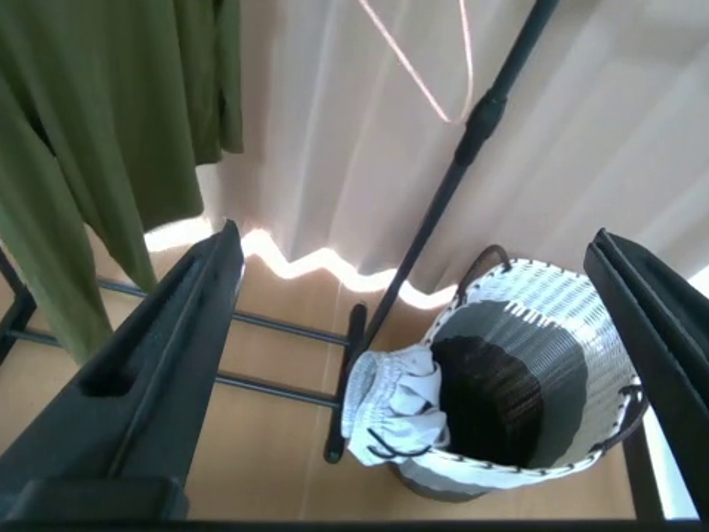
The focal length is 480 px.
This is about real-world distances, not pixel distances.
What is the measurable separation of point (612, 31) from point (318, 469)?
989 mm

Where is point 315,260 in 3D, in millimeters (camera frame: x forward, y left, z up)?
(1269, 99, 12)

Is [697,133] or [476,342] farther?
[476,342]

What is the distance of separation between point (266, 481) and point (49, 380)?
1.661 feet

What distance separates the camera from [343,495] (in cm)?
103.6

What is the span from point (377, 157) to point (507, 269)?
1.084 feet

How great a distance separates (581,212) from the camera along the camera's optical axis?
0.994m

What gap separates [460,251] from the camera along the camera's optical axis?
1.163 meters

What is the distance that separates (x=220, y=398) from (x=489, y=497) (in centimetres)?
65.9

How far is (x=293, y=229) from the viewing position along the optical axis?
1162 mm

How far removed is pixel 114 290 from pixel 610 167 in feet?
3.665

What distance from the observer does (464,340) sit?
3.685ft

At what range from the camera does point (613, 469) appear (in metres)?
1.186

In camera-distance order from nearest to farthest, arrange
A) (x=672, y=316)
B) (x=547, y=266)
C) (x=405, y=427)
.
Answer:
(x=672, y=316)
(x=405, y=427)
(x=547, y=266)

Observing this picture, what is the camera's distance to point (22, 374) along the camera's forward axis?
103.9 centimetres

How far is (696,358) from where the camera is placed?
4.81 inches

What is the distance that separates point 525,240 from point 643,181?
10.85 inches

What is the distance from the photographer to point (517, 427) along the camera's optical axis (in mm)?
1111

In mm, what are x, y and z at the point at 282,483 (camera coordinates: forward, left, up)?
(1026, 150, -465)

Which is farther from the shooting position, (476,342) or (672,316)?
(476,342)

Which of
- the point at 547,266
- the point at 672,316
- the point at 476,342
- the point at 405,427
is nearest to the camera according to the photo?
the point at 672,316

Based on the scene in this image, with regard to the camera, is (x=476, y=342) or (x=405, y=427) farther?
(x=476, y=342)

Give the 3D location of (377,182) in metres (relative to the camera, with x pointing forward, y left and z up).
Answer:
(1.000, -0.050, 0.173)
